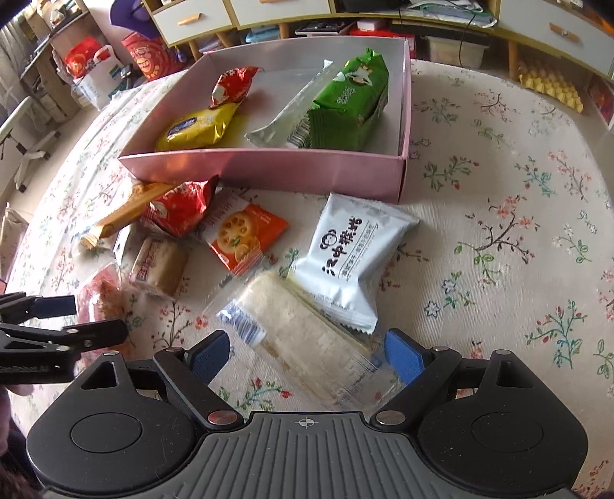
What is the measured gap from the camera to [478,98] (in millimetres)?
224

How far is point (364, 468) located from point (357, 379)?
10.8 centimetres

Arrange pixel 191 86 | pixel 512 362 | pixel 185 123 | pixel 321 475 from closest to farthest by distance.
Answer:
pixel 321 475 < pixel 512 362 < pixel 185 123 < pixel 191 86

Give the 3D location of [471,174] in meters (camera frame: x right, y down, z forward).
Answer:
(0.127, -0.070, 0.189)

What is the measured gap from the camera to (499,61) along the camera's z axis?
2.251 feet

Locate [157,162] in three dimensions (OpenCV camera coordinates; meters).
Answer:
(-0.128, -0.088, 0.210)

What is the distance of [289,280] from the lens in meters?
0.18

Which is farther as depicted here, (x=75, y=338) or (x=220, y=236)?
(x=220, y=236)

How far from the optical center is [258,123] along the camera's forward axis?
257mm

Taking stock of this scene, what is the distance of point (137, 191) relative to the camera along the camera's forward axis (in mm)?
234

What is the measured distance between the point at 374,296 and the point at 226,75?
0.26 m

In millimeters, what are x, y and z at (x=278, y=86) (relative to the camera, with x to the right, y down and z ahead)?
(-33, -204, 281)

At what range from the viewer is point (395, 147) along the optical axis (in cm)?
21.1

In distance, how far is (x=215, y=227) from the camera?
199mm

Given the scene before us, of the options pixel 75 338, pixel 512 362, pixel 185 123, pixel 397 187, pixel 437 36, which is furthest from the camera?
pixel 437 36

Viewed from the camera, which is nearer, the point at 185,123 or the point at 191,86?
the point at 185,123

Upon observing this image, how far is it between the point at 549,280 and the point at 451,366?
0.14m

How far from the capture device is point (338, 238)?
6.77 inches

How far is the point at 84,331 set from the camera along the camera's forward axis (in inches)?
5.29

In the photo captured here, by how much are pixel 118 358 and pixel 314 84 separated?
0.25m

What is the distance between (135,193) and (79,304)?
0.12 meters

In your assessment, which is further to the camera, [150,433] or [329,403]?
[329,403]

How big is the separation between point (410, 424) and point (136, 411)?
0.06 meters
